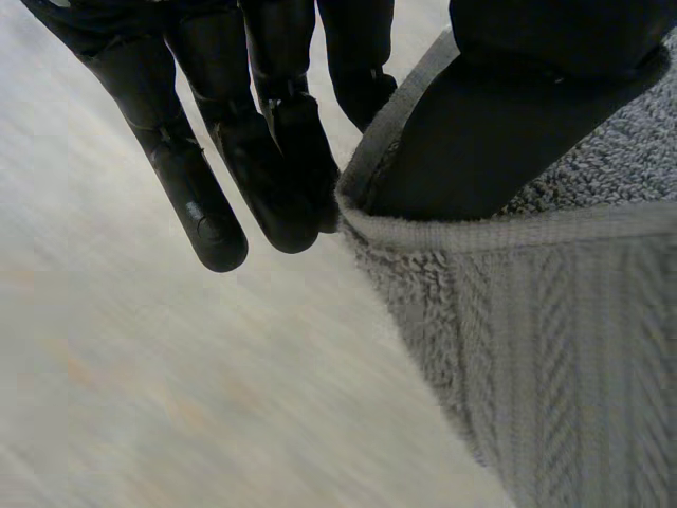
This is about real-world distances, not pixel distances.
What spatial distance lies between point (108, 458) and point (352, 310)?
34.4 centimetres

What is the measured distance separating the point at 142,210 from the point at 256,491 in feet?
1.31

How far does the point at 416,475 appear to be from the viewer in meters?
0.50

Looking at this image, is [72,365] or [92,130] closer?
[72,365]

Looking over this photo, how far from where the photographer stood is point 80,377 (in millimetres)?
513

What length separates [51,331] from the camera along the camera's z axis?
0.53 m

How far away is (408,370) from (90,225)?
0.47 meters

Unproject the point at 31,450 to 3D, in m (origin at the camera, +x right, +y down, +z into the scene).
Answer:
(-0.365, 0.228, 0.487)

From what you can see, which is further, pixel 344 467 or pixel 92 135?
pixel 92 135

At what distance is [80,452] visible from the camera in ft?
1.61

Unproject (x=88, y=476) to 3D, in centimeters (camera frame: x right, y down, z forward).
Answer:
(-29.5, 25.7, 48.3)

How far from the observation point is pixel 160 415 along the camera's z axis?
19.88 inches

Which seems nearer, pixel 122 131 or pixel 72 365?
pixel 72 365

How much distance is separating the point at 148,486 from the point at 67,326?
225 millimetres

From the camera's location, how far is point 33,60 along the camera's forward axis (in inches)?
25.25

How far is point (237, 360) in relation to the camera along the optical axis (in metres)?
0.53

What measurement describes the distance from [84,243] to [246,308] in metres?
0.24

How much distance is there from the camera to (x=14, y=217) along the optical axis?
0.57m

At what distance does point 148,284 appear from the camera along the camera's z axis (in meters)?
0.55

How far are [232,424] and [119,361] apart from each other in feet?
0.54

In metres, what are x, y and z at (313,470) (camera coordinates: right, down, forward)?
(-0.031, 0.257, 0.498)
